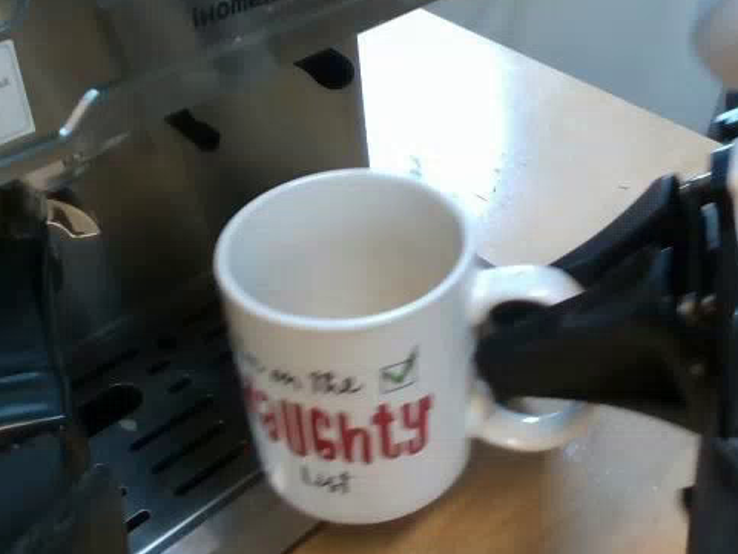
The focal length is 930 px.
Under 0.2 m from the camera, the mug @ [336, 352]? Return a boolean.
False
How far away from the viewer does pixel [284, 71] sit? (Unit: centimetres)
I'd estimate 43.9 cm.
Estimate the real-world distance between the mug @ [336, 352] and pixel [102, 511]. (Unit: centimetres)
15.9 cm
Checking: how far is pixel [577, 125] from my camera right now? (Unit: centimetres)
Maybe 69.9 cm.
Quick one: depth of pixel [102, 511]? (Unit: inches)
Estimated at 4.3 in.
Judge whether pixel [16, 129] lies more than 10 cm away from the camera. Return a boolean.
True
